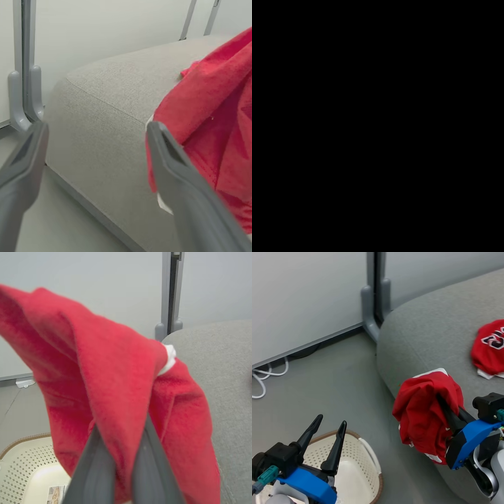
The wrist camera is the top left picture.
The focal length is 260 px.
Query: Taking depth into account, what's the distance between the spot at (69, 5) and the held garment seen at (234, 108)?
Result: Around 75.1 cm, point to point.
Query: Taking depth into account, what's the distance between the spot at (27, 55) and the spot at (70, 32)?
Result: Around 17.9 cm, point to point.
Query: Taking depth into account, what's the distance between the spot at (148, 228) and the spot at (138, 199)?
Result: Around 5.4 cm, point to point.
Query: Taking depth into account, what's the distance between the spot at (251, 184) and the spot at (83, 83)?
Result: Around 40.2 cm, point to point.
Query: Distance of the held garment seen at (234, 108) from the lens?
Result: Around 19.5 cm.
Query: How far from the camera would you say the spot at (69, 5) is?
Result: 79.6 cm from the camera.
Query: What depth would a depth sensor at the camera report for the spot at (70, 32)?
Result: Looks like 85.8 cm.
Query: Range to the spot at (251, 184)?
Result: Maybe 19.5 cm.
